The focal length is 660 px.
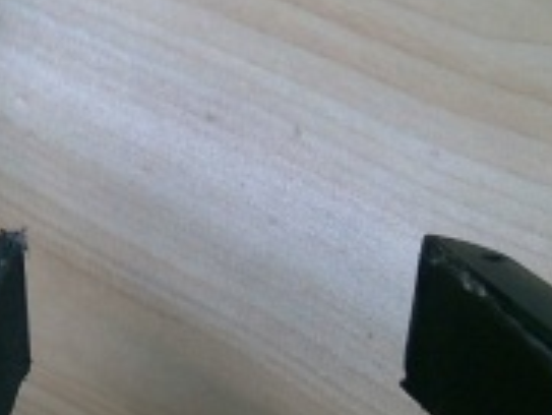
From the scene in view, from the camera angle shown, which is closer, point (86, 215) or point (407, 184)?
point (86, 215)

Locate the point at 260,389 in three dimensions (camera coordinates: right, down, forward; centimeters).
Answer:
(-0.3, 3.8, 13.8)

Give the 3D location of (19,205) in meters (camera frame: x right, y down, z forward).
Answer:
(-0.054, -0.001, 0.135)

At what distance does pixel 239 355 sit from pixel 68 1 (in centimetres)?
8.8

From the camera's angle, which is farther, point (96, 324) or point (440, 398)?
point (96, 324)

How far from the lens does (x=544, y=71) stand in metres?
0.178

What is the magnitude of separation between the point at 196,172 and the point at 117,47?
0.112ft

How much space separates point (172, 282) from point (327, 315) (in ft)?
0.114

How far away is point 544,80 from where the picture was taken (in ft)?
0.580

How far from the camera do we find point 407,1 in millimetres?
173

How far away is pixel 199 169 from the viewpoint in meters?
0.147

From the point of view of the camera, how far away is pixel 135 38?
0.496ft

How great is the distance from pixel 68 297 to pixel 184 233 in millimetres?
28

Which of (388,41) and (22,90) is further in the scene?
(388,41)

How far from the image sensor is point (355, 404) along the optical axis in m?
0.143

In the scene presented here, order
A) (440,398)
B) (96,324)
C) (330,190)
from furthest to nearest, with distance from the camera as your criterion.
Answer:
(330,190) > (96,324) > (440,398)

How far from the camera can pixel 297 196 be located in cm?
15.2

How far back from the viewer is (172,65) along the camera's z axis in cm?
15.2

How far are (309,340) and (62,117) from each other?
0.072 meters

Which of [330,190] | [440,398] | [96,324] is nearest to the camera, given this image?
[440,398]

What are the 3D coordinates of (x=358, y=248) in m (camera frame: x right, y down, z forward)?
(0.018, 0.009, 0.153)

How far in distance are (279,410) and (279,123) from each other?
0.064 metres

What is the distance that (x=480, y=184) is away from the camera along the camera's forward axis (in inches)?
6.48
